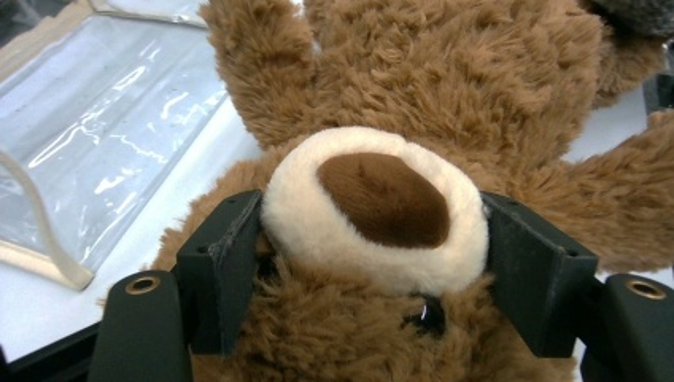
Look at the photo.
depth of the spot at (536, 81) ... 14.6 cm
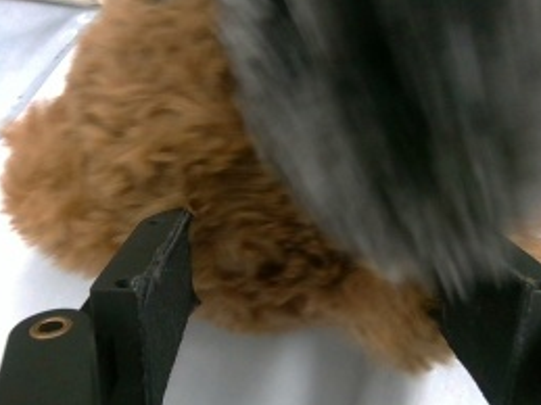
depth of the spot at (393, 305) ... 8.9 cm
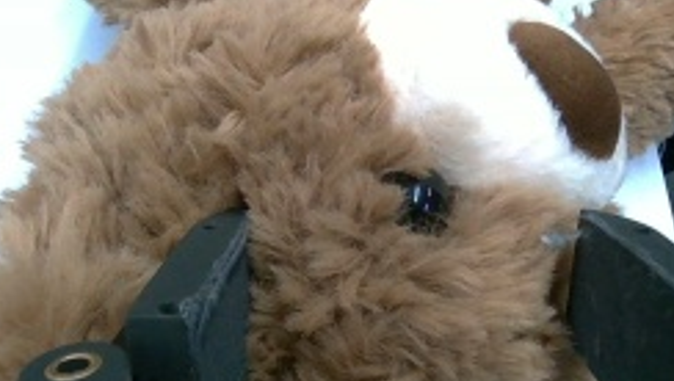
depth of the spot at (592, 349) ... 8.7 cm
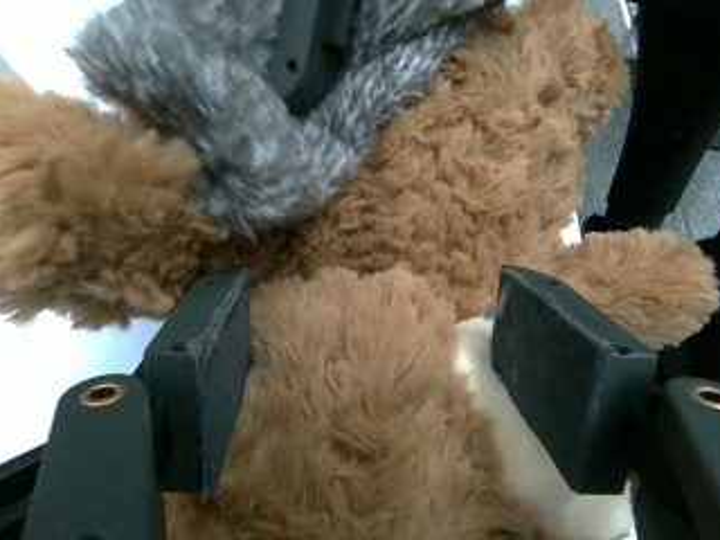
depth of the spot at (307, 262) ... 12.7 cm
